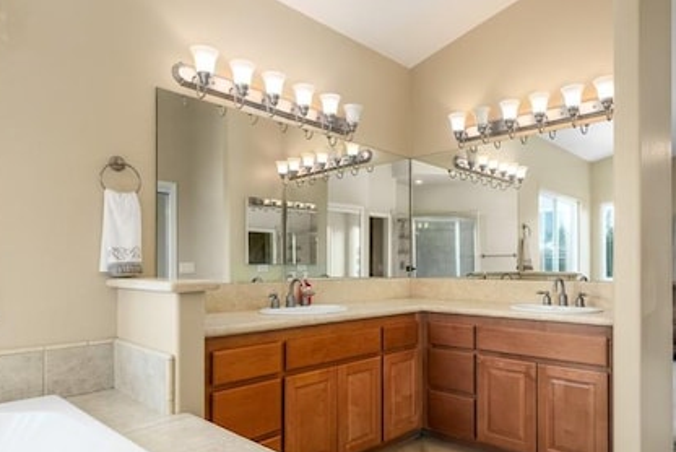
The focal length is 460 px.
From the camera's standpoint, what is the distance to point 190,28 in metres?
2.54

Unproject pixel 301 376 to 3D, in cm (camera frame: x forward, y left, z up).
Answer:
(218, 16, -73)

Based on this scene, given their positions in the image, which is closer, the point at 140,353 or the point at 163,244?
the point at 140,353

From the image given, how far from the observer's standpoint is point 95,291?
2115 mm

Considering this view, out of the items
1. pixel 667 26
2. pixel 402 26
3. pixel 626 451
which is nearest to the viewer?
pixel 626 451

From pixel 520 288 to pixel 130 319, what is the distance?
226 cm

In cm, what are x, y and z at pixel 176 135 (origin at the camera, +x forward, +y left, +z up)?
(243, 77, 43)

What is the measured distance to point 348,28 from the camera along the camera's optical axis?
10.6ft

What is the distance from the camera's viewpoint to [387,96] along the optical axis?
11.7 feet

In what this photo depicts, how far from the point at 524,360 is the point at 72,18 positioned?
2.59m

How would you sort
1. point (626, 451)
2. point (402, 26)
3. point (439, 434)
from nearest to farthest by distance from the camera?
point (626, 451)
point (439, 434)
point (402, 26)

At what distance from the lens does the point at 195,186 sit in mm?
2487

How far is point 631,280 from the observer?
6.06 ft

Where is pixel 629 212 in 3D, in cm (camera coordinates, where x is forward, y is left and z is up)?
(189, -131, 6)

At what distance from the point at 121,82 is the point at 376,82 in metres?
1.81

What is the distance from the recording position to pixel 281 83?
2.77 meters

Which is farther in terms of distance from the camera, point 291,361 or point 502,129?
point 502,129

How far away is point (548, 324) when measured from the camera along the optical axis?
2.18 meters

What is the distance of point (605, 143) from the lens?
2.53m

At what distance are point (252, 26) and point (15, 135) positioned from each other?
1.37 metres

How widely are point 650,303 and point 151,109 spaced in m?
2.53

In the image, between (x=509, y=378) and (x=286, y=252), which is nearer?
(x=509, y=378)

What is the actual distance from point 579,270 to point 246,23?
2451 millimetres
